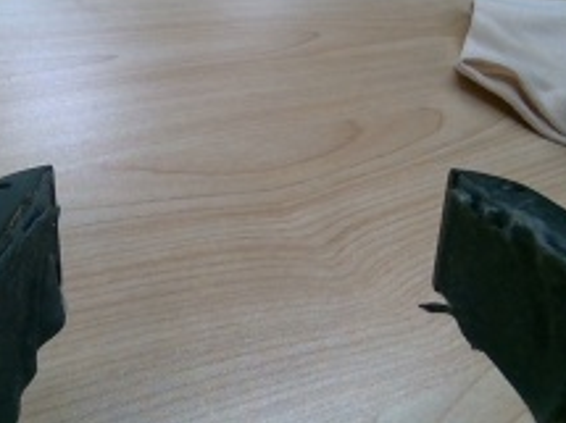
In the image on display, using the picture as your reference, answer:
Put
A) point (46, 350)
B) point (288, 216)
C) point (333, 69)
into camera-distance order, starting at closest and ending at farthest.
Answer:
point (46, 350) → point (288, 216) → point (333, 69)

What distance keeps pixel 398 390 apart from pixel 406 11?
221mm

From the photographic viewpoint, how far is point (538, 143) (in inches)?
9.70

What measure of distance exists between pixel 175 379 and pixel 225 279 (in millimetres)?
32

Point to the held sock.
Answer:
(562,59)

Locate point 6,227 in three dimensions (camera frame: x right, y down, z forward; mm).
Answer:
(-38, 2, 74)

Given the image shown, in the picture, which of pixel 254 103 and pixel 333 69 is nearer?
pixel 254 103

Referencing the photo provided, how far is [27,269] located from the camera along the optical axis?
7.9 cm

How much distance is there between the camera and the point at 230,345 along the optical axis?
13.9 centimetres

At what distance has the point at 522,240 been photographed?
8.5 cm

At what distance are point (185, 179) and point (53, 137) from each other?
43 millimetres

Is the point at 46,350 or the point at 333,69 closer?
the point at 46,350

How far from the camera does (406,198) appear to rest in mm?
198

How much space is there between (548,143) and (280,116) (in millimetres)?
114

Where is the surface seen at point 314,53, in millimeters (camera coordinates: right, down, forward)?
(13, -68, 249)

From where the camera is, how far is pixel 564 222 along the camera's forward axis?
3.38 inches

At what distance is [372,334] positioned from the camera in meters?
0.154

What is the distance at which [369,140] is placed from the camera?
0.215 m
